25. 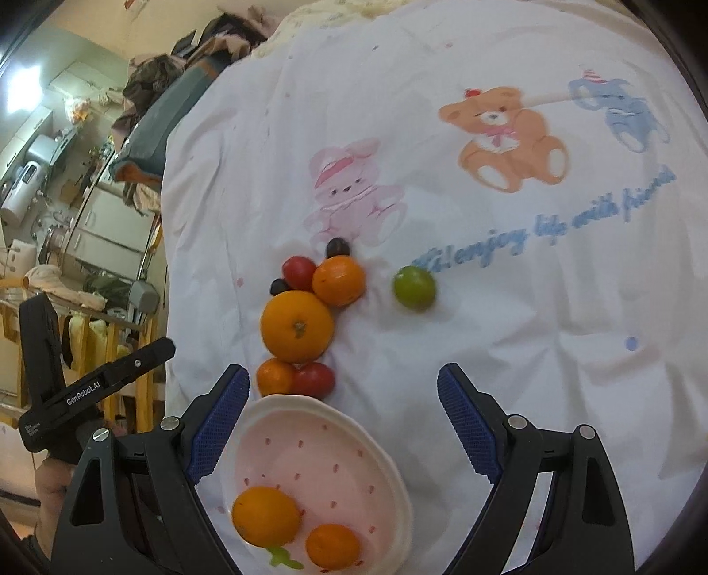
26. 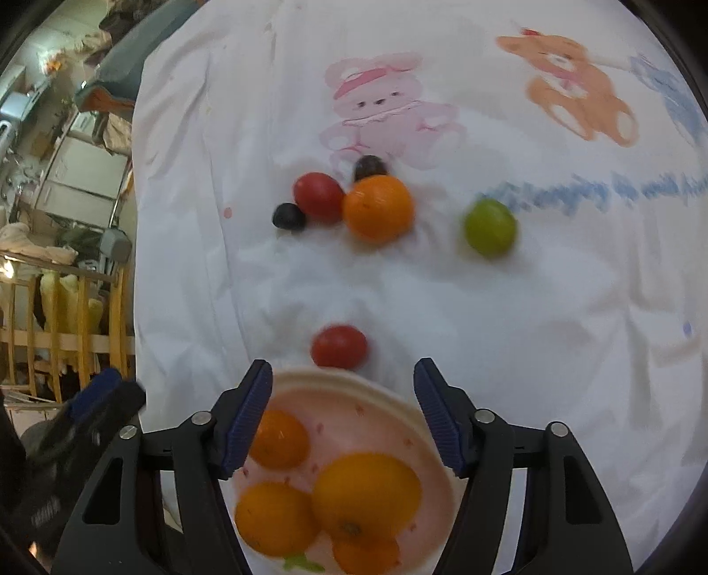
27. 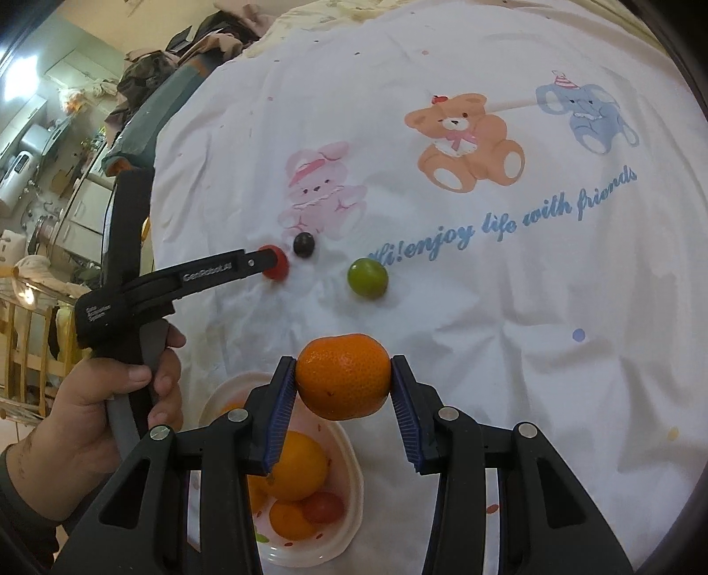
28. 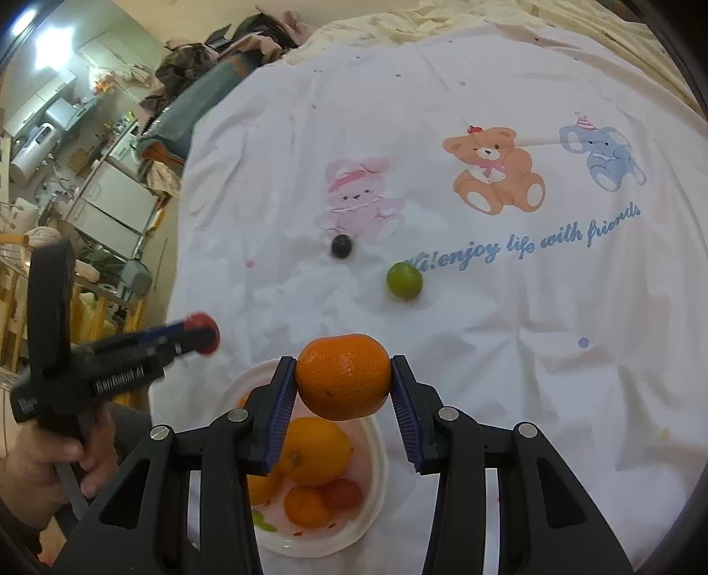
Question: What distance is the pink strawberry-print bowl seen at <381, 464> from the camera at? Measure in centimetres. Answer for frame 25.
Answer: About 16.2 centimeters

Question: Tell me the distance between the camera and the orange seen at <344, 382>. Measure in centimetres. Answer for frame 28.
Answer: About 10.2 centimeters

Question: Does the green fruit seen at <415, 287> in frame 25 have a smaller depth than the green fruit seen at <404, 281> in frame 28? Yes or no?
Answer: Yes

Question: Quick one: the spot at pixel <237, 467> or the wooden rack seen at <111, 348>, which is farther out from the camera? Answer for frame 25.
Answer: The wooden rack seen at <111, 348>

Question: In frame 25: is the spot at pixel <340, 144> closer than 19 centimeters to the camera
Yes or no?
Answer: No

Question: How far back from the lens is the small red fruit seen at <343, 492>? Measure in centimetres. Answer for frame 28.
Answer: About 17.1 centimeters

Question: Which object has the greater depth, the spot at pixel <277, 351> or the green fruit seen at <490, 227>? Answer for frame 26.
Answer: The spot at pixel <277, 351>

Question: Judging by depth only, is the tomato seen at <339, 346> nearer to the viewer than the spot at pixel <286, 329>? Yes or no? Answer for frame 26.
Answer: Yes

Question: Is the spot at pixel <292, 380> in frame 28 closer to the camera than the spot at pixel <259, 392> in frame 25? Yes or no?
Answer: Yes

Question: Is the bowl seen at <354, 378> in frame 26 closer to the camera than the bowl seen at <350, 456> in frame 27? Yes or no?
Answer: Yes

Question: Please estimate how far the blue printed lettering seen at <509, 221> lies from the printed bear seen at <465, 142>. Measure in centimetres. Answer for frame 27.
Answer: About 9.4 centimeters

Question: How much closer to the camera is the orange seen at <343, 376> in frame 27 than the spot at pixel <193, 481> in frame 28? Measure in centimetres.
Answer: 13.5 centimeters

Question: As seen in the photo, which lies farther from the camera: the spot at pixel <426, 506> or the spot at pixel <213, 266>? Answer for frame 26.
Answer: The spot at pixel <213, 266>

